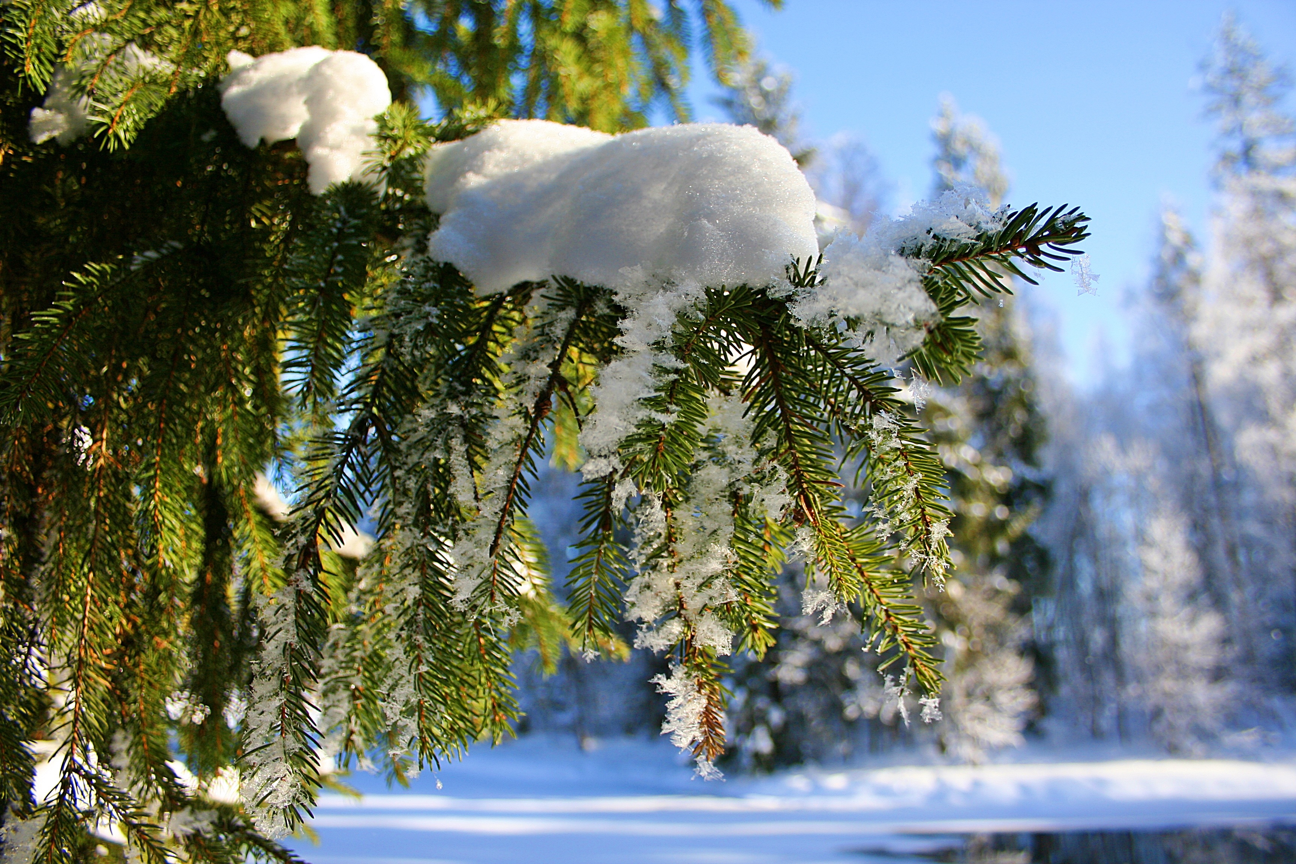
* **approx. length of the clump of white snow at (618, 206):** 20.0 cm
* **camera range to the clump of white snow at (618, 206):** 42.3 cm
